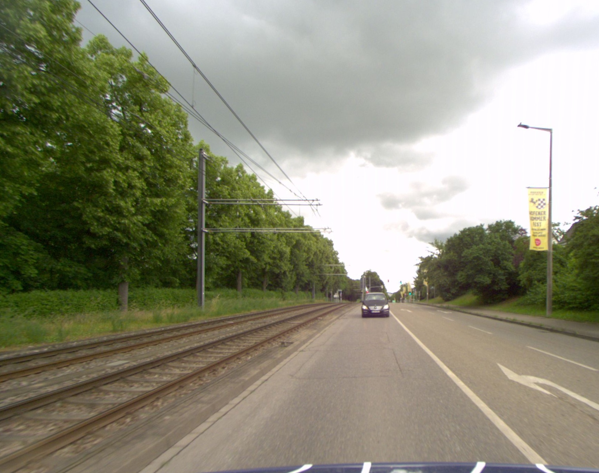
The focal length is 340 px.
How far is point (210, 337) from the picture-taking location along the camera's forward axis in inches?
548

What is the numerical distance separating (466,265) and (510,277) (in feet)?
13.9

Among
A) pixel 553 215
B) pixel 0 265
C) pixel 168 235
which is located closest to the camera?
pixel 0 265

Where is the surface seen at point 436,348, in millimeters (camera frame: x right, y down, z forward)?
(3998, 3209, 8854)

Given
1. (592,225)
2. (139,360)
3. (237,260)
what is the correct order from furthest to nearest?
(237,260) → (592,225) → (139,360)

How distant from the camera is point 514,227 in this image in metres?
28.9

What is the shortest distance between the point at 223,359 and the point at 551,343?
411 inches

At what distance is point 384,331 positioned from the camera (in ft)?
44.0

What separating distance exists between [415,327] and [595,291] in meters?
9.83

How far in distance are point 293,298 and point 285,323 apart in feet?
98.5

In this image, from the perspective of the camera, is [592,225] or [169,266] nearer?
[592,225]

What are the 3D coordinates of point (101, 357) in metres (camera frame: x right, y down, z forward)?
(-4.96, 3.19, 9.50)

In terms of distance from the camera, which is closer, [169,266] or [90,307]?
[90,307]

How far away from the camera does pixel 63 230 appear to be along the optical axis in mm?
18464

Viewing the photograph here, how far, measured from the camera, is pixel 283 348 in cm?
966

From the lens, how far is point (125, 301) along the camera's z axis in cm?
2042

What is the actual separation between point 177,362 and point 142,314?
10.7 meters

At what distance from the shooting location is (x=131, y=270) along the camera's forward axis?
21.3 meters

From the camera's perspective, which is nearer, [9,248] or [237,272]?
[9,248]

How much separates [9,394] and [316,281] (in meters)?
60.4

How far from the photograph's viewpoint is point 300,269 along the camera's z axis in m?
52.1

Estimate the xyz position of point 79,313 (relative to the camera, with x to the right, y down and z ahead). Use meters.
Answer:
(-9.78, 3.73, 17.49)

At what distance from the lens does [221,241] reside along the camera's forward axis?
27864 millimetres
